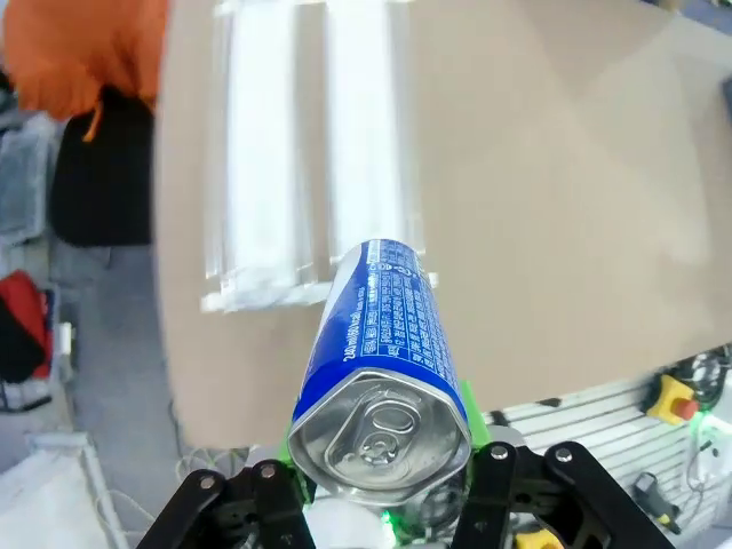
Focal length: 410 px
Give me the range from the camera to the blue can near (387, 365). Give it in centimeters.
10.4 cm
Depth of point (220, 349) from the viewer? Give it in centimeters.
43.1 cm
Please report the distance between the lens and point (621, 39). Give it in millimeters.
460 mm
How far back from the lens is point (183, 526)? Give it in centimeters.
8.2 cm
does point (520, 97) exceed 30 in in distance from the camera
No
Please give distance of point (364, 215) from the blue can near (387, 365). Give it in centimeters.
34.7 cm
